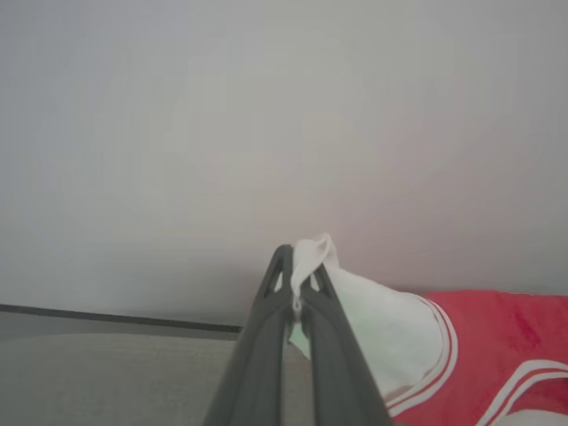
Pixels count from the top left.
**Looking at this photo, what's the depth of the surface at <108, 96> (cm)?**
28 cm

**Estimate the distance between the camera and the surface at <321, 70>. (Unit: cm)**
26 cm

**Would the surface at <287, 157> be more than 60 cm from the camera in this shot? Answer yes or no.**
no

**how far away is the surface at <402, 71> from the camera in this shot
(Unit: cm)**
26 cm

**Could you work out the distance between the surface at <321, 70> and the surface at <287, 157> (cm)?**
9 cm

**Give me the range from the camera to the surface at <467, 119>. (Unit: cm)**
27 cm

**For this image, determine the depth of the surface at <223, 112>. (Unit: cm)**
28 cm

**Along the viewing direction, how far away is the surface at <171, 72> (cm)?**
27 cm

